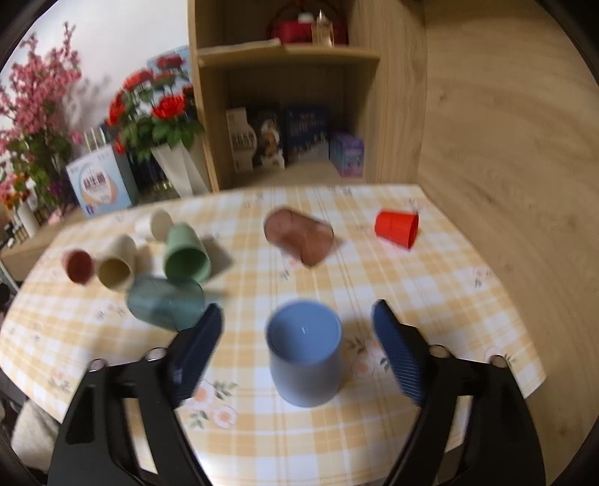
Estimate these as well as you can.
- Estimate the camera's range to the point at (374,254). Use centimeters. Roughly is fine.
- 36 centimeters.
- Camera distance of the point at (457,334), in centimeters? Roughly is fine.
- 23 centimeters.
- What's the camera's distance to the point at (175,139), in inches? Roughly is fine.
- 16 inches.
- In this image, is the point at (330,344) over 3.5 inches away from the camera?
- Yes.
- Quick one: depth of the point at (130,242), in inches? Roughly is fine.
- 14 inches.
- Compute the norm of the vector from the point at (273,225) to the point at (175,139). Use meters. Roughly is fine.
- 0.31 meters.
